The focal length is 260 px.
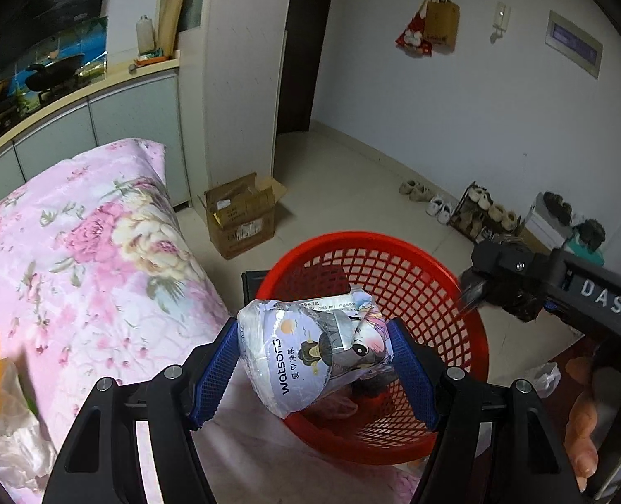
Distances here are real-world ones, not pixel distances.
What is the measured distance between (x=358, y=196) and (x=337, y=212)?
242mm

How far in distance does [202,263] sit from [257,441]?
100.5cm

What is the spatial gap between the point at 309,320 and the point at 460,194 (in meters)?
1.83

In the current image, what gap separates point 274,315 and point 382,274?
0.19 metres

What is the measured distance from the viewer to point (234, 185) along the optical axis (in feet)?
3.31

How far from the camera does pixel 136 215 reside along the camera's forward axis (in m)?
0.20

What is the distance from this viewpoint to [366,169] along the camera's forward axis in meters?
1.79

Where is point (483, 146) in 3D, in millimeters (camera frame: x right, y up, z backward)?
(1101, 687, -1250)

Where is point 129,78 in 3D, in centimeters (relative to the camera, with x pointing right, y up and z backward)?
(-67.1, 65.2, -59.4)

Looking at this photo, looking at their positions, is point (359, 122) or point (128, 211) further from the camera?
point (359, 122)

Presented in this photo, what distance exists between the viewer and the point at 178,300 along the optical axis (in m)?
0.15

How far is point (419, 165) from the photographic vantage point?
168.8 cm

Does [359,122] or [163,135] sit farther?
[359,122]

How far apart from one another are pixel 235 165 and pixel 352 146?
53.61 inches

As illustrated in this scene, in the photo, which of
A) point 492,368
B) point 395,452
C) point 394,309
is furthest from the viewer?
point 492,368

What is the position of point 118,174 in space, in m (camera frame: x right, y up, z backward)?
(-0.250, 0.104, -0.252)

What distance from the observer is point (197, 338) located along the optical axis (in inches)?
5.46

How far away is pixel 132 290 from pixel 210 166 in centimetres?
86.5

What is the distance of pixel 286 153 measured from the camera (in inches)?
70.46

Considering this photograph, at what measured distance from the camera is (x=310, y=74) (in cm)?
181.0

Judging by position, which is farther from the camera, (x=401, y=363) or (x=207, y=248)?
(x=207, y=248)

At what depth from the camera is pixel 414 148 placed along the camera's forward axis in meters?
1.65

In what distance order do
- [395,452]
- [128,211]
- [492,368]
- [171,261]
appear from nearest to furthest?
[395,452], [171,261], [128,211], [492,368]
